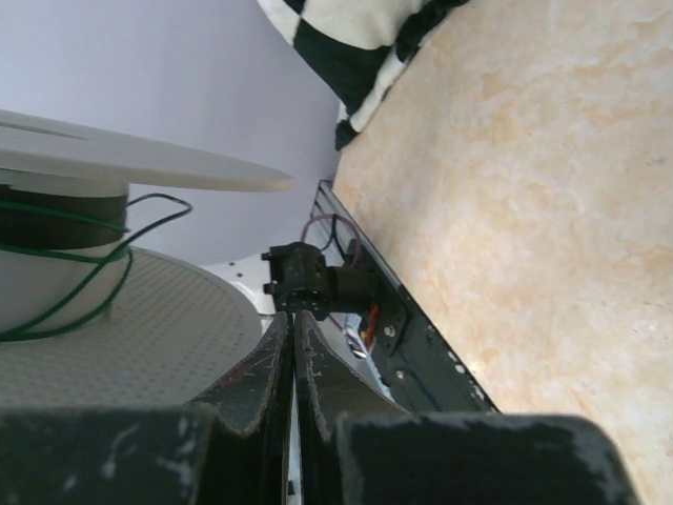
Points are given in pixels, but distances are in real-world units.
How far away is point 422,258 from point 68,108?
1.915ft

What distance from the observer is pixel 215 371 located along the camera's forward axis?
14.7cm

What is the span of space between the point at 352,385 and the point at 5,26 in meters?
0.78

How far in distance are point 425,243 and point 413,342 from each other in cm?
11.4

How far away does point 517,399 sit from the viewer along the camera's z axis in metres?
0.39

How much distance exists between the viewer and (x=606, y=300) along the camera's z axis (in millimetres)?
321

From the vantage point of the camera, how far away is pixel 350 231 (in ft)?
2.34

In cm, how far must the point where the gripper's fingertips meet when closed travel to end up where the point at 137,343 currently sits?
5.6

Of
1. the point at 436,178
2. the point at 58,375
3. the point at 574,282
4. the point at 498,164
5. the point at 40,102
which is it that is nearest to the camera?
the point at 58,375

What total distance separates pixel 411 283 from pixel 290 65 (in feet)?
1.43

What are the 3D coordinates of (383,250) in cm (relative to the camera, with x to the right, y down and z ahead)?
(6.3, -0.2, 62.5)

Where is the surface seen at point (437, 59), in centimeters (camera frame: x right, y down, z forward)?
(11.7, -22.4, 53.6)

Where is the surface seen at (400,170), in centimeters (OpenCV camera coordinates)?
(8.2, -10.6, 59.8)

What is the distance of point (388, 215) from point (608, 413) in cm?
36.0

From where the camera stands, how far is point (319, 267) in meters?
0.57

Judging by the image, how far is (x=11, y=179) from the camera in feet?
0.41

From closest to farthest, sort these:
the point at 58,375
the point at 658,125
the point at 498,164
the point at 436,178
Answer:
the point at 58,375
the point at 658,125
the point at 498,164
the point at 436,178

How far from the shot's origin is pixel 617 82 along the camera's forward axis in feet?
1.07

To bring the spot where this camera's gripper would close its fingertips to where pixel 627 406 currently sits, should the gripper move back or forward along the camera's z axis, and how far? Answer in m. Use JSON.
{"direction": "forward", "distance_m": 0.154}

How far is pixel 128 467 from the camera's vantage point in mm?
30

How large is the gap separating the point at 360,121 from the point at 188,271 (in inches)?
21.18

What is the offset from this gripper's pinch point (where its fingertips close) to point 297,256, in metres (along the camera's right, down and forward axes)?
(-0.036, -0.017, 0.413)

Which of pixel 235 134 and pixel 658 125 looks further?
pixel 235 134

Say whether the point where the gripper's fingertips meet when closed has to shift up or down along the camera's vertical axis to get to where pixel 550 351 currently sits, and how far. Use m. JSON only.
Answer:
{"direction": "down", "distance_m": 0.055}

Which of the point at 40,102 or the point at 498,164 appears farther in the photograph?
the point at 40,102

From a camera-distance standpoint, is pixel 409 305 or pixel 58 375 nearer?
pixel 58 375

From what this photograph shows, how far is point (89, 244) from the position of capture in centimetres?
14.7
